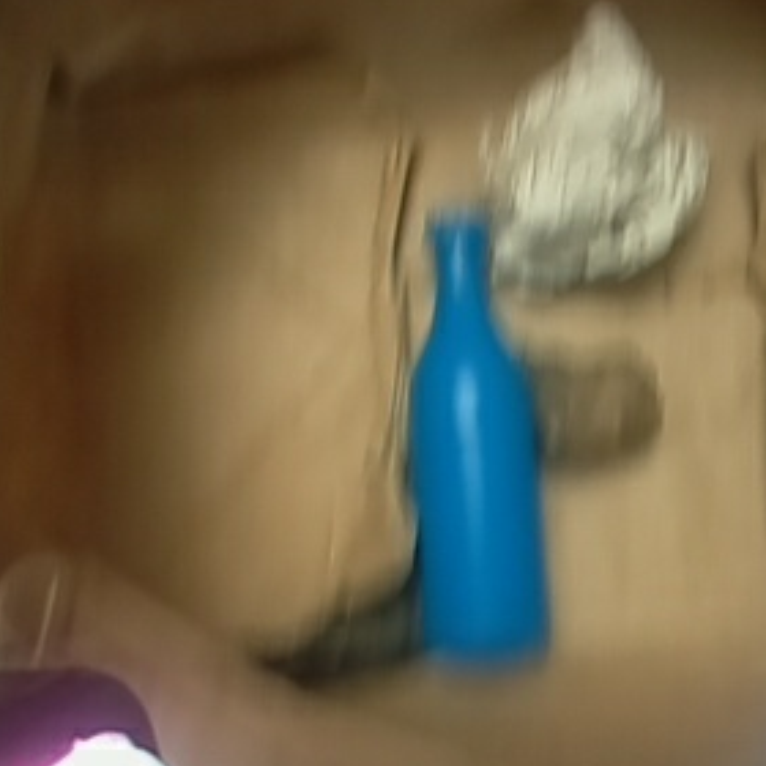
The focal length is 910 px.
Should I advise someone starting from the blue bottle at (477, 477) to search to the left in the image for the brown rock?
no
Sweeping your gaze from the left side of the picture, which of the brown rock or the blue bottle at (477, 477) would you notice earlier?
the blue bottle
